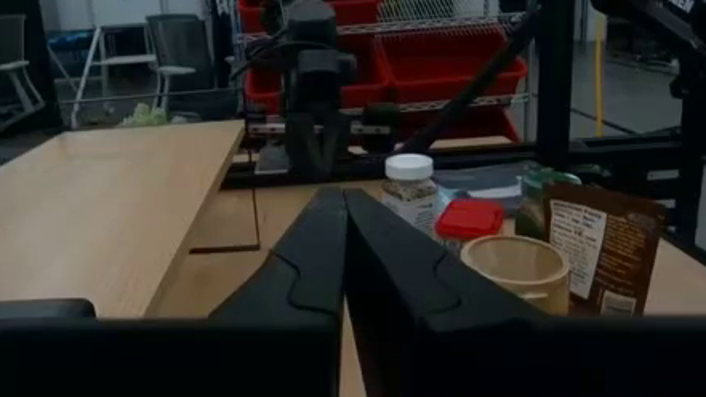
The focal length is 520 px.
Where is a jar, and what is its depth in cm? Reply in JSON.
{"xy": [410, 189], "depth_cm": 48.3}
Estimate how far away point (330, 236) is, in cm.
8.1
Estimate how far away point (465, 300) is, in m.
0.061
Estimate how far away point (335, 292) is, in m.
0.064
